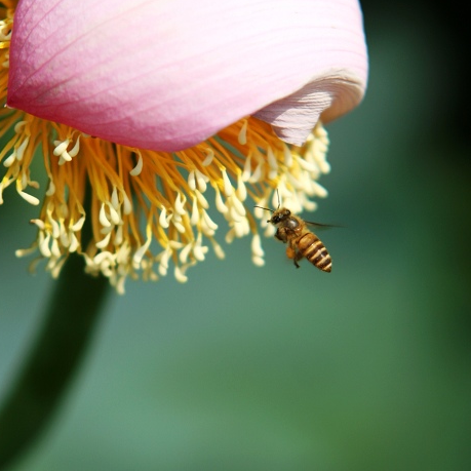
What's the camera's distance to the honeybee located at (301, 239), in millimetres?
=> 228 millimetres
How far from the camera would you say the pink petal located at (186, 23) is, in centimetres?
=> 19.1 centimetres
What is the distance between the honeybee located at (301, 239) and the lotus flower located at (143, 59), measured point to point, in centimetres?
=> 4.9 centimetres
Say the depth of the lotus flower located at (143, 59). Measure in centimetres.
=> 19.1 centimetres
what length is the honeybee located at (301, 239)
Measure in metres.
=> 0.013 metres
